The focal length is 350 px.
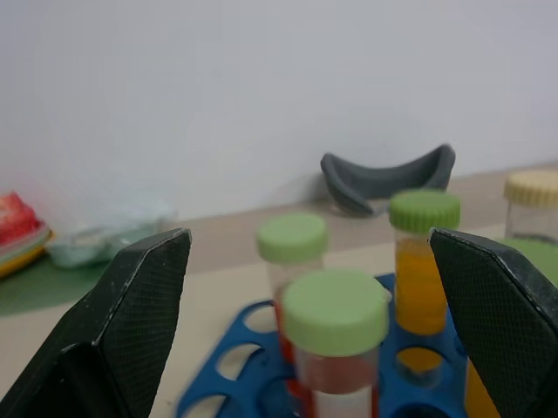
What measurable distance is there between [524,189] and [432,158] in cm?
33.9

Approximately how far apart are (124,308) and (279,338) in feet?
0.503

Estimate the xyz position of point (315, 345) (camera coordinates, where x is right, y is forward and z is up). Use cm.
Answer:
(1.2, 11.0, -4.3)

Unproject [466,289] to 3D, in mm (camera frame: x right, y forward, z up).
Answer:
(44, 81, -19)

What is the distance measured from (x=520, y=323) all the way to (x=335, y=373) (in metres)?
0.066

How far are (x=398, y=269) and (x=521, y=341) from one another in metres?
0.128

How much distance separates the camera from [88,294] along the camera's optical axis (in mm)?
65

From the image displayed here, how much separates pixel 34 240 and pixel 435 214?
49.1 cm

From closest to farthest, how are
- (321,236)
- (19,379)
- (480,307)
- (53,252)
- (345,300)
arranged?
(19,379) → (480,307) → (345,300) → (321,236) → (53,252)

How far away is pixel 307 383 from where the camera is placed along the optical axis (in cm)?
12.3

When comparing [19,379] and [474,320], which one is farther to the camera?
[474,320]

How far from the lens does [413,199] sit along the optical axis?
0.593 feet

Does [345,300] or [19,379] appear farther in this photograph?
[345,300]

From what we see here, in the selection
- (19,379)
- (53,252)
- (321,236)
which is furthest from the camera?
(53,252)

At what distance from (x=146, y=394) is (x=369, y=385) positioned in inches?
3.28

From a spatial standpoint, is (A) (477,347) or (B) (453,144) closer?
(A) (477,347)

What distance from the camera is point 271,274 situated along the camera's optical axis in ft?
0.562

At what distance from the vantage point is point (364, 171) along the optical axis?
537 mm

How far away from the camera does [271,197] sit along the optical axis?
1.853ft

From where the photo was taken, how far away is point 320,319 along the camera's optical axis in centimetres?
10.8

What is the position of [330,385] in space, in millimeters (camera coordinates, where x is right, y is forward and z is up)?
(18, 118, -60)

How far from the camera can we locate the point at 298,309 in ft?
0.372

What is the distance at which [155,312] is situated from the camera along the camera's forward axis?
74mm
